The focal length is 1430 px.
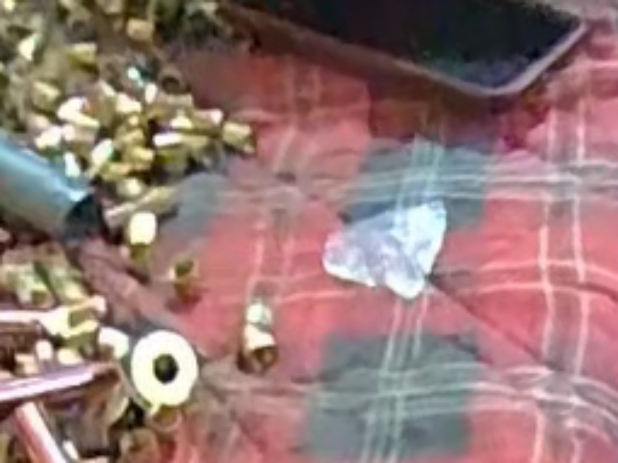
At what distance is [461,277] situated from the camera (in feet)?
1.73

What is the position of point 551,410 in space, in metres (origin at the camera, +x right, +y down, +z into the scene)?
(0.079, 0.059, 0.465)

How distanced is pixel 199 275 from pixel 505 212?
0.391ft

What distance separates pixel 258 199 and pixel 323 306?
0.265 ft

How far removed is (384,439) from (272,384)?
4.8cm

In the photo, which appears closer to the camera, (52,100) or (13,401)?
(13,401)

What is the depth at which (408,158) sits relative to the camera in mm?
585

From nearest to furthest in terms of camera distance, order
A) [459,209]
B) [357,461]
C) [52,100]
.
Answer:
[357,461] → [459,209] → [52,100]

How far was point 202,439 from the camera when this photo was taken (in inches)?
18.83

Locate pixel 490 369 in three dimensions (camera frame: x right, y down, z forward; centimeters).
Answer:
(6.2, 4.7, 48.6)

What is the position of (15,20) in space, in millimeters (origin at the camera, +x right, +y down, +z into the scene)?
(-135, -98, 688)

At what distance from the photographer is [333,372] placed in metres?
0.50

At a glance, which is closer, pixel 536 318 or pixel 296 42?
pixel 536 318

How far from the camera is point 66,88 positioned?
2.085 ft

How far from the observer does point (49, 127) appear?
0.61 m

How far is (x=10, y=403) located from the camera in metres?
0.48

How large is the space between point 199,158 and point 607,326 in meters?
0.21

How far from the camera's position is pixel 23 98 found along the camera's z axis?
63.0 centimetres

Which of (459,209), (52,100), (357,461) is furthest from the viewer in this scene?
(52,100)

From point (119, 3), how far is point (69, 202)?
0.514 ft

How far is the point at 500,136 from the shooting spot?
58.8 centimetres

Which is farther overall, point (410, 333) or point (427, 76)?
point (427, 76)

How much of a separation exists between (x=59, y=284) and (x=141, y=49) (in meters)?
0.15
